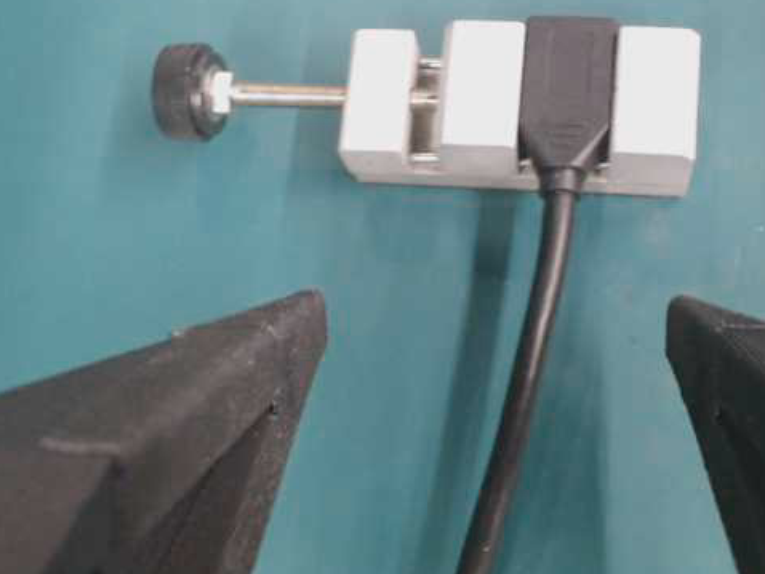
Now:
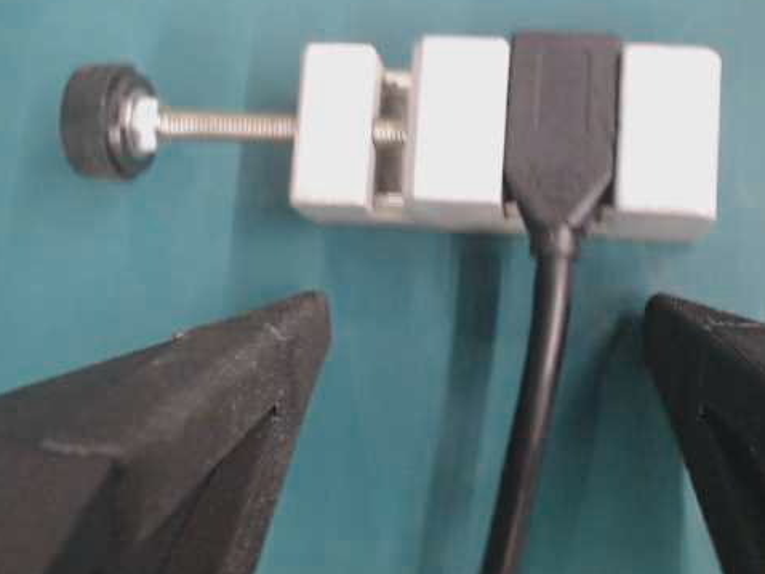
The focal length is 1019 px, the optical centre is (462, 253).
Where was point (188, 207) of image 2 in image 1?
[251, 170]
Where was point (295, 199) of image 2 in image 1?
[342, 150]
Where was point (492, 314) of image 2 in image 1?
[507, 258]
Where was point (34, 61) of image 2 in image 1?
[124, 51]
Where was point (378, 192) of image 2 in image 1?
[413, 151]
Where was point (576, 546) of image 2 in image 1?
[579, 453]
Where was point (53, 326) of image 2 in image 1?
[134, 270]
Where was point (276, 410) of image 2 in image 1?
on the gripper
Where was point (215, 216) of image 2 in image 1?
[274, 178]
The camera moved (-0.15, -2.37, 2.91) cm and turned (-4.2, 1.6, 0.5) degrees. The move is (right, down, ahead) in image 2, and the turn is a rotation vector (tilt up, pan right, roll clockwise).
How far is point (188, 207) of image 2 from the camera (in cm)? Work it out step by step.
Match in image 1: (251, 170)
Lens distortion: small
With the camera's turn undone = (251, 170) rotated by (4.2, -1.6, -0.5) degrees = (218, 95)
Shift in y = 95 - 207 = -112 px
Pixels from centre = 95 - 253 = -158 px
Depth = (focal length · move down - pixels from centre · move ahead) / shift = (1019 · (-2.37) - (-158) · 2.91) / (-112) = (-2415.03 - (-459.78)) / (-112) = -1955.25 / (-112) = 17.5 cm
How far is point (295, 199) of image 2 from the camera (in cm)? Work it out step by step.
Match in image 1: (342, 150)
Lens distortion: small
With the camera's turn undone = (342, 150) rotated by (4.2, -1.6, -0.5) degrees = (310, 75)
Shift in y = 75 - 199 = -124 px
Pixels from centre = 75 - 253 = -178 px
Depth = (focal length · move down - pixels from centre · move ahead) / shift = (1019 · (-2.37) - (-178) · 2.91) / (-124) = (-2415.03 - (-517.98)) / (-124) = -1897.05 / (-124) = 15.3 cm
